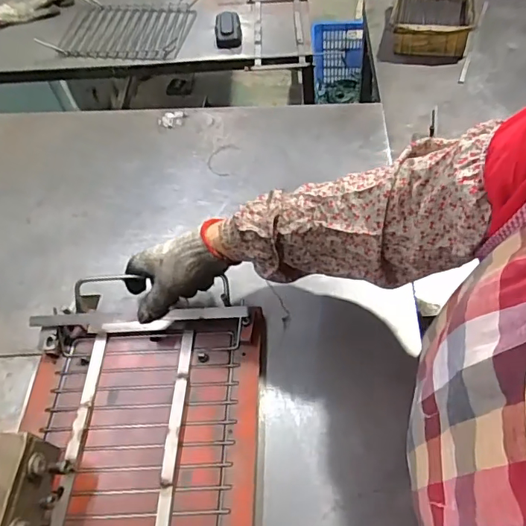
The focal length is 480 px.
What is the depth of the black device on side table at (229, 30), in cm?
98.5
